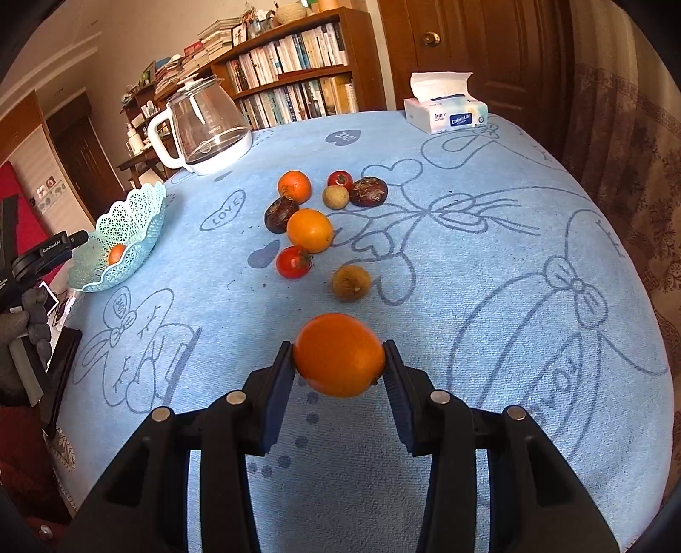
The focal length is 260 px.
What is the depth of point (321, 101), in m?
0.99
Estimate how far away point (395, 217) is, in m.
0.24
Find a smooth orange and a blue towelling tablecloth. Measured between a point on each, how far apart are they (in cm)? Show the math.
Smooth orange: pixel (339, 354), depth ≈ 10.0 cm
Blue towelling tablecloth: pixel (490, 298), depth ≈ 16.7 cm
Difference across the image ≈ 11.0 cm
Depth difference = 16.7 - 10.0 = 6.7 cm
Total distance = sqrt(difference across the image^2 + depth difference^2) = sqrt(11.0^2 + 6.7^2) = 12.9 cm
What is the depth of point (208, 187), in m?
0.38
